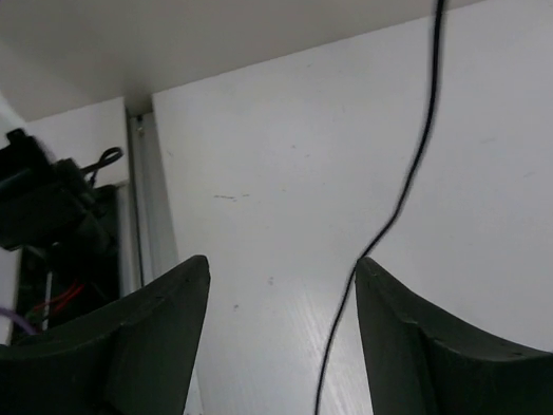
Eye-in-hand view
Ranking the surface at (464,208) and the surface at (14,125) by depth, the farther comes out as the surface at (464,208).
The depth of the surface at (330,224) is 426 mm.
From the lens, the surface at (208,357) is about 354 mm away.
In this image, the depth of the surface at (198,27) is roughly 586 mm.
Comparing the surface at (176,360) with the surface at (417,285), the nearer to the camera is the surface at (176,360).
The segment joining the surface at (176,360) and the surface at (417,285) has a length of 296 mm.
